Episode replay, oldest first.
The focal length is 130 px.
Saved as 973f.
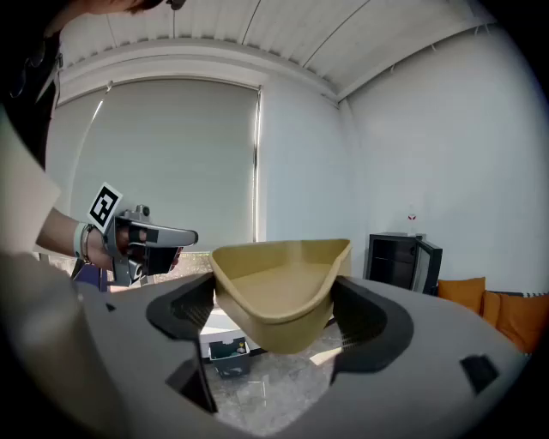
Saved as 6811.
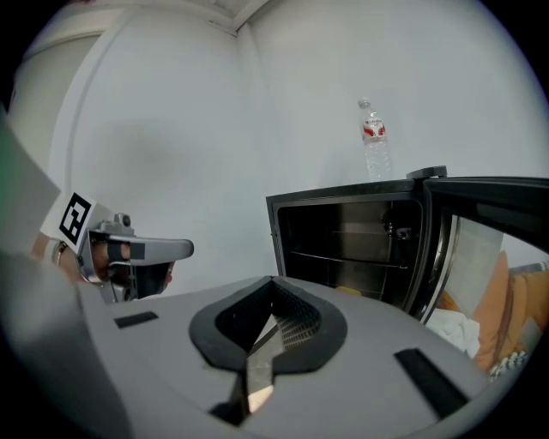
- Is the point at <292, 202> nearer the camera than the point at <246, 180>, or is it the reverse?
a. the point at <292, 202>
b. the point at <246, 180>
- a
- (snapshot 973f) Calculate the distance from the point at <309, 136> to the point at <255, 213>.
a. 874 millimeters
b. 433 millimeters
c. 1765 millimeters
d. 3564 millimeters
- a
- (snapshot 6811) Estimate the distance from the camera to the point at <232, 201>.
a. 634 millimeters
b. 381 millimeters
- a
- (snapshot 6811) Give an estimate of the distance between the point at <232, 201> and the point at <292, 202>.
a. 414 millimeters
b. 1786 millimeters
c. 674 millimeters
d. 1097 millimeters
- a
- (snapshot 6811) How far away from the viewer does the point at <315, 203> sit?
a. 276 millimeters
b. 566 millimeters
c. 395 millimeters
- a
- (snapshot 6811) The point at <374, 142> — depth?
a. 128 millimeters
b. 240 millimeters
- b
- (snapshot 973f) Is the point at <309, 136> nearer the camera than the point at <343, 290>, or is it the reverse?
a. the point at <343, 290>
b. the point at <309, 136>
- a
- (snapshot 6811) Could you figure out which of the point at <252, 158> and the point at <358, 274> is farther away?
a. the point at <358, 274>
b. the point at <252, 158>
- b
